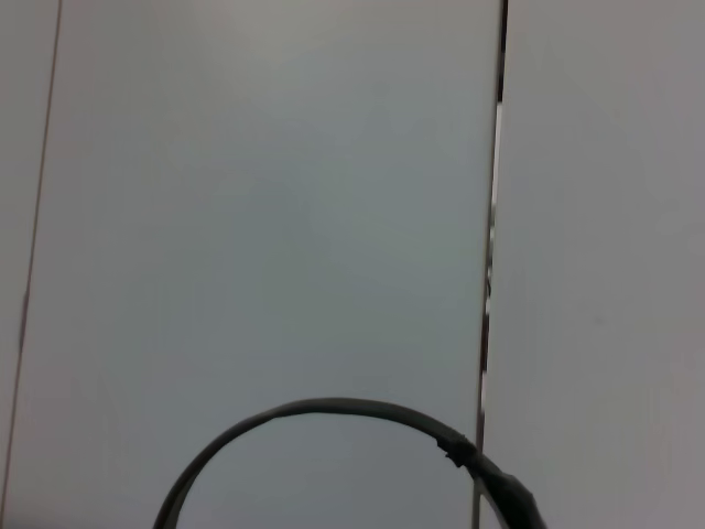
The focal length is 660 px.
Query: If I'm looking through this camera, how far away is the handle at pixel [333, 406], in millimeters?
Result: 508 mm
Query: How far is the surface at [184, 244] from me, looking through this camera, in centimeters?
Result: 55.4 cm
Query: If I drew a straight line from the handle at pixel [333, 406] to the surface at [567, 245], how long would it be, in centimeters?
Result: 21.0 cm
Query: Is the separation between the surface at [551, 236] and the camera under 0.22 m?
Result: no
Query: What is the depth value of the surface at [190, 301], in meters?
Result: 0.548 m
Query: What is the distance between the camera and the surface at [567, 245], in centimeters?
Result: 47.9 cm
